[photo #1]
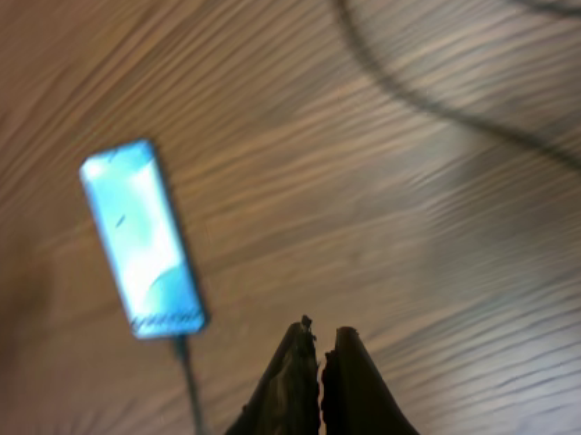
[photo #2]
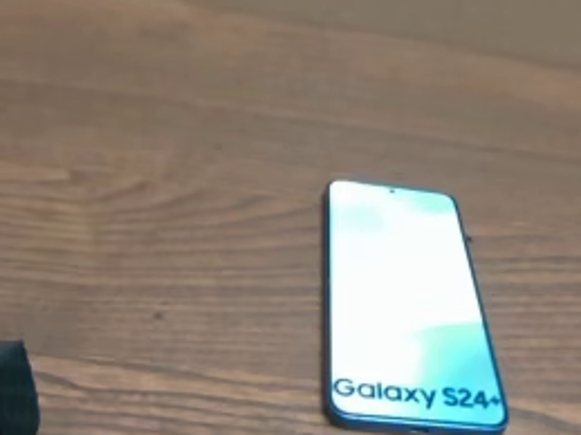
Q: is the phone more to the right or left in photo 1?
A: left
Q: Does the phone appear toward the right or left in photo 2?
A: right
